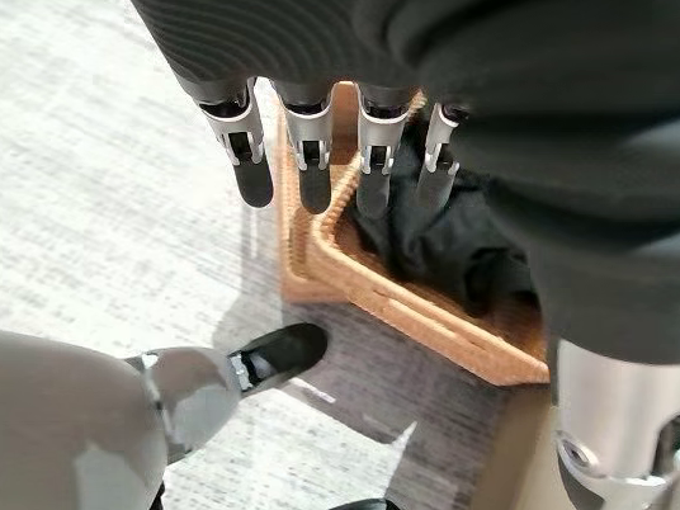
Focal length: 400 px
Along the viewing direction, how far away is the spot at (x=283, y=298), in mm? Its depth is about 590 millimeters.
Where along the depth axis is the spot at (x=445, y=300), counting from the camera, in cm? Roughly 46.1 centimeters from the viewpoint.
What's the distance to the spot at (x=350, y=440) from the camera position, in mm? Approximately 546 millimeters.
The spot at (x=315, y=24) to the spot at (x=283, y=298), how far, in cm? Straight line: 53.5 centimeters.
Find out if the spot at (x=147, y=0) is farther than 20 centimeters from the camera no
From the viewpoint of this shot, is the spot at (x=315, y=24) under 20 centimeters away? yes
